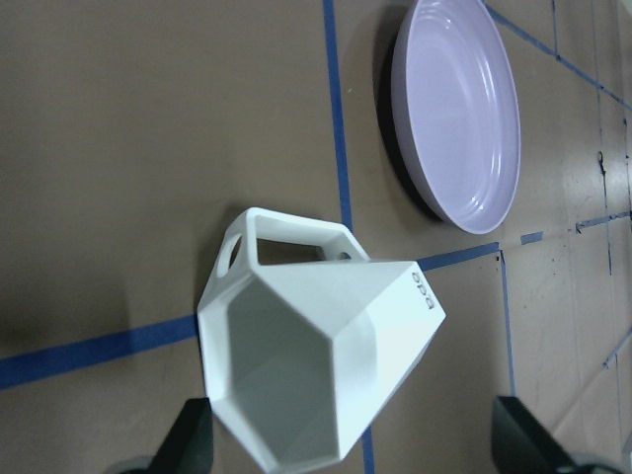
Operator: Moving forward 11 cm along where it's aimed, does the hand stay short of the plate seen at (452, 89)?
Robot: Yes.
Operator: Point the gripper at the plate seen at (452, 89): going by the camera picture, up or down? Reply in plain English.
Robot: Looks like up.
Operator: In this picture, the plate seen at (452, 89) is left of the gripper or right? Reply in plain English.
Robot: It's right for the plate seen at (452, 89).
